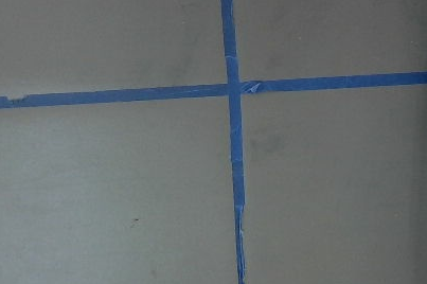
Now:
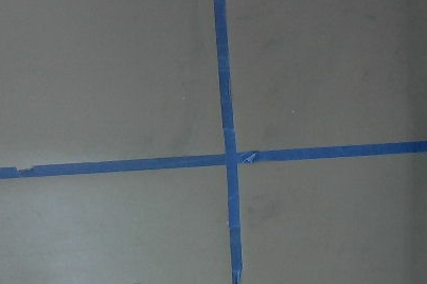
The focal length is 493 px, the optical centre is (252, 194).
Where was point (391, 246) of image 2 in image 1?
[398, 182]
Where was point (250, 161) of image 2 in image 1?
[254, 91]
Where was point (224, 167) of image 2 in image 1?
[226, 98]
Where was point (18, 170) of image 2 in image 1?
[10, 99]
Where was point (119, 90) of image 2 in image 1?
[114, 13]
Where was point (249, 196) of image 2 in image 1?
[252, 129]
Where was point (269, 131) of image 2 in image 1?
[274, 59]
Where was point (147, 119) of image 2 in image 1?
[145, 45]
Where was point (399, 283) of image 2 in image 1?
[405, 220]
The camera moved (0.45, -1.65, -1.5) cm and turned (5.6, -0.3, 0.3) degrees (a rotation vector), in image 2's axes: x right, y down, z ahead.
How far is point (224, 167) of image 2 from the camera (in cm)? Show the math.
Match in image 1: (226, 98)
Lens distortion: small
Corrected for the turn = (226, 98) rotated by (-5.6, 0.3, -0.3) degrees = (229, 147)
Disparity in y = 147 − 167 = -20 px
Pixels from centre = 147 − 194 = -47 px
Depth = (focal length × move down − pixels from centre × move ahead) ÷ disparity = (493 × (-1.65) − (-47) × (-1.5)) ÷ (-20) = (-813.45 − 70.5) ÷ (-20) = -883.95 ÷ (-20) = 44.2 cm
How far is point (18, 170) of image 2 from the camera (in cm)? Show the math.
Match in image 1: (10, 99)
Lens distortion: small
Corrected for the turn = (10, 99) rotated by (-5.6, 0.3, -0.3) degrees = (16, 150)
Disparity in y = 150 − 170 = -20 px
Pixels from centre = 150 − 194 = -44 px
Depth = (focal length × move down − pixels from centre × move ahead) ÷ disparity = (493 × (-1.65) − (-44) × (-1.5)) ÷ (-20) = (-813.45 − 66) ÷ (-20) = -879.45 ÷ (-20) = 44.0 cm
